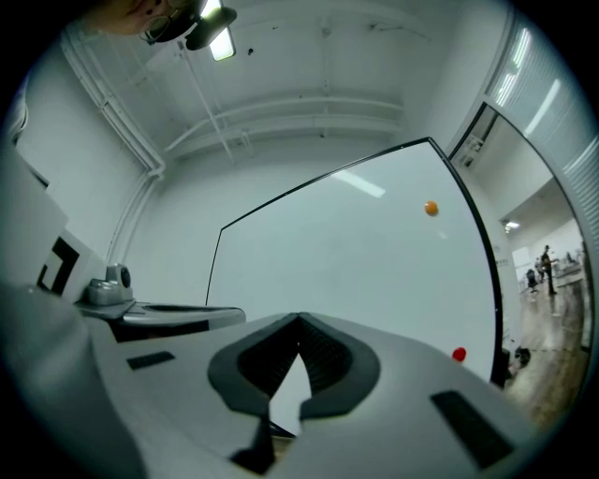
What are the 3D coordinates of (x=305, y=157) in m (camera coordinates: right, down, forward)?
(0.065, -1.078, 1.708)

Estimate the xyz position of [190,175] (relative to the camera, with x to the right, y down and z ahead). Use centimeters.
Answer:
(-176.0, -102.7, 181.4)

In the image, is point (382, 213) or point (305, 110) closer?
point (382, 213)

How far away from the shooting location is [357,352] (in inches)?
1.97

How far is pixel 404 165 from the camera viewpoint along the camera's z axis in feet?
1.046

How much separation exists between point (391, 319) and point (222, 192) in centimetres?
190.8

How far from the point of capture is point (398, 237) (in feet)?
0.933

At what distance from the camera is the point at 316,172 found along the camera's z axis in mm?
1575

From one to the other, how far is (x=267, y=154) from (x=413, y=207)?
201.7 centimetres

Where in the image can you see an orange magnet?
[431,209]

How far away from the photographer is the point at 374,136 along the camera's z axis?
181.2cm

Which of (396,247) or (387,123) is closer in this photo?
(396,247)

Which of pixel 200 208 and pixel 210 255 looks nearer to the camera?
pixel 210 255

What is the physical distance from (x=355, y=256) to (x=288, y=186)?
136.0 cm

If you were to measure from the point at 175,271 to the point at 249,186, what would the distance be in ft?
4.148

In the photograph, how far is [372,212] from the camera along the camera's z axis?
1.121 ft

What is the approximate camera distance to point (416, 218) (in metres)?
0.270

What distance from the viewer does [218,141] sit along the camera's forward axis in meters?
1.706
